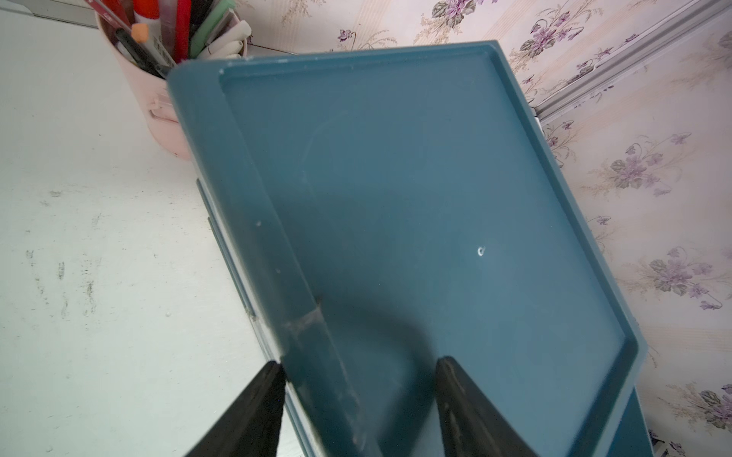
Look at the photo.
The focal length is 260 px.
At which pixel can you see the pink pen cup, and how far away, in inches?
(166, 130), 9.2 in
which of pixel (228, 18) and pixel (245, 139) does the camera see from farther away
pixel (228, 18)
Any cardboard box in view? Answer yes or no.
no
